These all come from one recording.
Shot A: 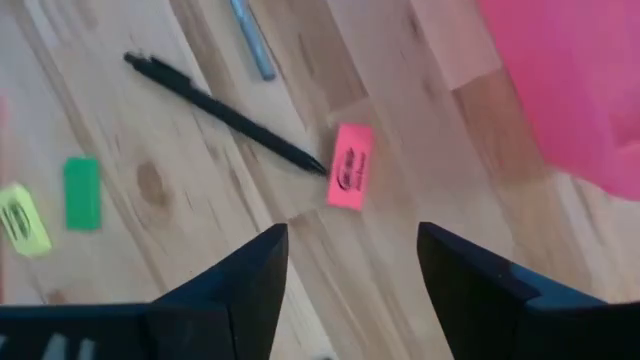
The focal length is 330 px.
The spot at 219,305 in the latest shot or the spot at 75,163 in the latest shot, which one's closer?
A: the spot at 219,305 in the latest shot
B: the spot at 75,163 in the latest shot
A
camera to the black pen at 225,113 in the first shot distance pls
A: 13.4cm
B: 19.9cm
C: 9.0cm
B
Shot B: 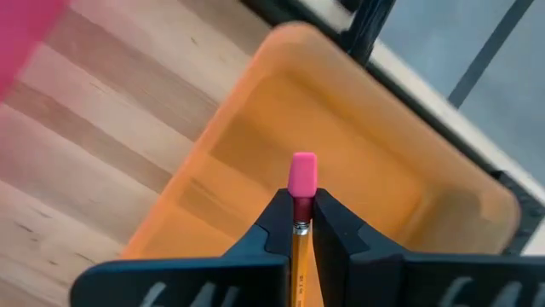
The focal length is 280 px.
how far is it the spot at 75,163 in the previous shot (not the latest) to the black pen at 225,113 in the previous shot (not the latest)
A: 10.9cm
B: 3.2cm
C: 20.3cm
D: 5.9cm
A
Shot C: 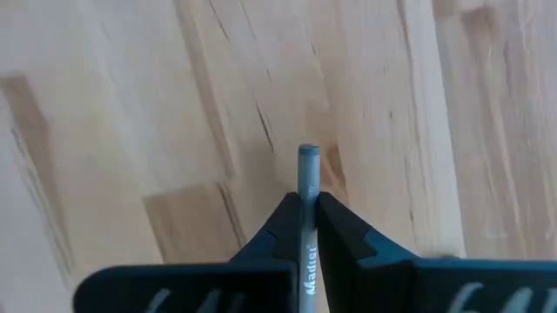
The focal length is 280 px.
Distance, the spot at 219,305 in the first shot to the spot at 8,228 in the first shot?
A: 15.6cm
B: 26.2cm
B
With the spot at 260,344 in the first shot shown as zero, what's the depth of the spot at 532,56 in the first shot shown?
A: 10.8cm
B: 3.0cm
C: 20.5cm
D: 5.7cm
A
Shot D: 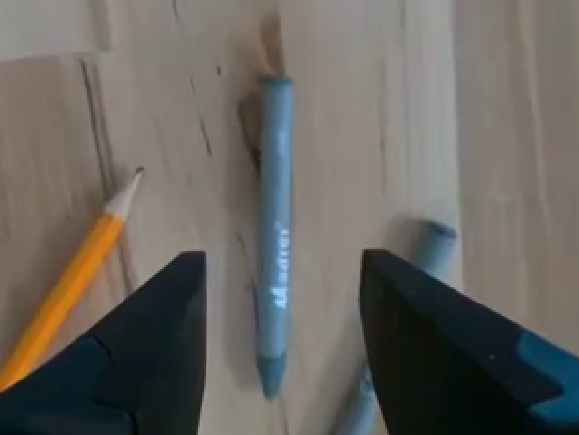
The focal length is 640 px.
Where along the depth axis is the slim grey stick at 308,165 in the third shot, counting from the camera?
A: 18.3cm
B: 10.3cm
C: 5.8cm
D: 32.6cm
B
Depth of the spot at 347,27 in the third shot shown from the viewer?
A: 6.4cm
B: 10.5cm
B
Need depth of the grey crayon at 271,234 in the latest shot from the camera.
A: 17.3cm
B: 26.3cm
A
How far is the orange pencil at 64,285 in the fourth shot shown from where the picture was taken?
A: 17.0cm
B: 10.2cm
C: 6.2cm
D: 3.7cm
A
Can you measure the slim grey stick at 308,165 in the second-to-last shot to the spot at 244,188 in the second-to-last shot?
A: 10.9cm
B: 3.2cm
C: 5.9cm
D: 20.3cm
B
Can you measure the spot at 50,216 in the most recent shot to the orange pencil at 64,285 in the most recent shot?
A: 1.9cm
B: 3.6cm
A
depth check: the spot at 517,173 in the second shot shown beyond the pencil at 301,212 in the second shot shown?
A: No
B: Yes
B
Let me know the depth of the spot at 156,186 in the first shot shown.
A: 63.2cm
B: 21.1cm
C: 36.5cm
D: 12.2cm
B
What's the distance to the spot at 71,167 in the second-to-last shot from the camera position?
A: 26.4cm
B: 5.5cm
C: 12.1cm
C
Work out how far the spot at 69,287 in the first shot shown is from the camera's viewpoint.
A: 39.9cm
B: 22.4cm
B
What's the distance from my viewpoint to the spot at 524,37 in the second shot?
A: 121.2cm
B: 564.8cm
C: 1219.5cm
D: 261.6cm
A
